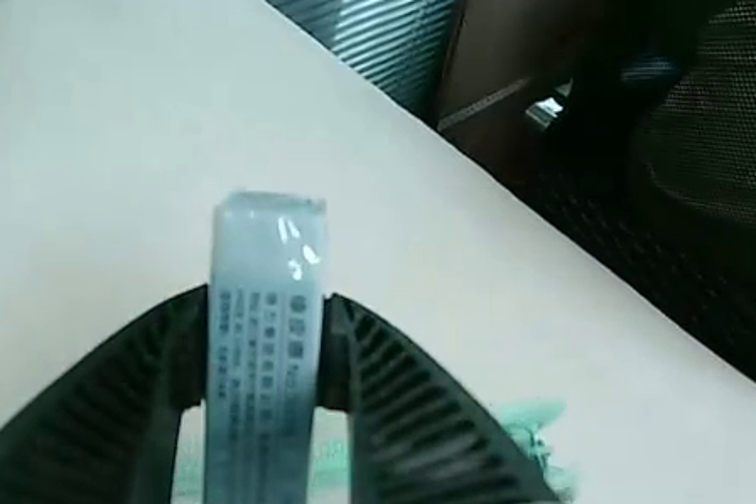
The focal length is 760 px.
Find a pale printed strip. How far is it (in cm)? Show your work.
Position in the image: (267, 275)
Endpoints: (206, 391), (315, 397)
Size in the image = √((315 - 206)² + (397 - 391)²) = 109 px
Actual size ≈ 1.8 cm
Depth = focal length × actual size / size in the image = 760 × 1.8 / 109 = 12.6 cm
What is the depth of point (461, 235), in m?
0.486
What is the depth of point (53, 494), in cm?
8.7
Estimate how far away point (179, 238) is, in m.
0.435
